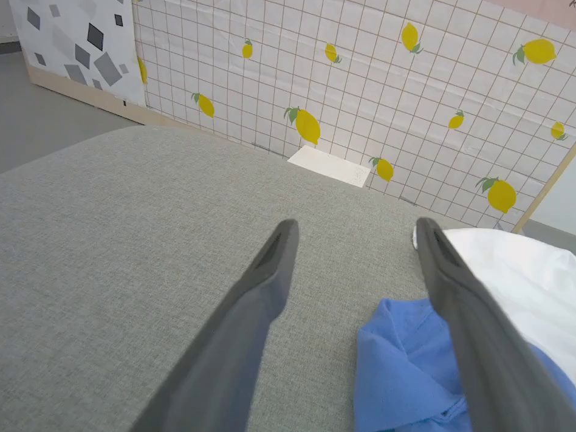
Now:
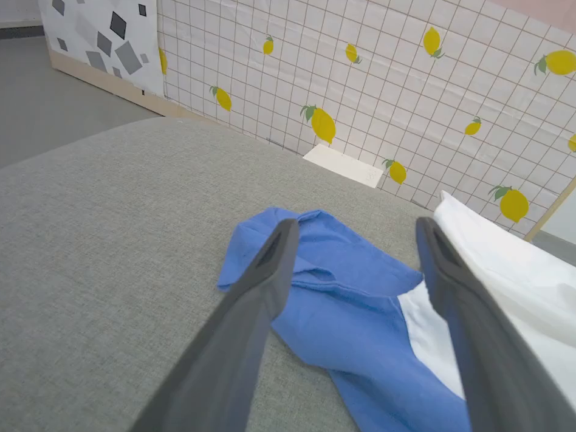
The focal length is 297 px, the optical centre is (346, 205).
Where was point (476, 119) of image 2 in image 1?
[459, 112]
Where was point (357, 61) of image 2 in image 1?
[337, 60]
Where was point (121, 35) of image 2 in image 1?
[99, 46]
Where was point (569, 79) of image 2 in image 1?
[547, 68]
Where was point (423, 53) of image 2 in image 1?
[402, 49]
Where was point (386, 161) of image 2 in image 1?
[373, 159]
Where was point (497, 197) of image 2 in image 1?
[484, 188]
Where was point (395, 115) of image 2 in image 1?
[378, 113]
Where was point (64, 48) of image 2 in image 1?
[42, 63]
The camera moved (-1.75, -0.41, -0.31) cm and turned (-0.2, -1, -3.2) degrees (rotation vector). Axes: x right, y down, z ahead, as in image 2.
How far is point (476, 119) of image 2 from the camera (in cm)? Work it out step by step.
Same point in image 1: (459, 112)
Lens distortion: small
Without the rotation = (459, 112) rotated by (0.2, 1, 3.2) degrees = (470, 117)
Shift in x = 470 − 476 = -6 px, too small to triangulate
Depth by eye ≈ 74.9 cm
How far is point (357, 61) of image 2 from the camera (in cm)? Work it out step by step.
Same point in image 1: (337, 60)
Lens distortion: small
Without the rotation = (337, 60) rotated by (0.2, 1, 3.2) degrees = (350, 59)
Shift in x = 350 − 357 = -7 px, too small to triangulate
Depth by eye ≈ 76.4 cm
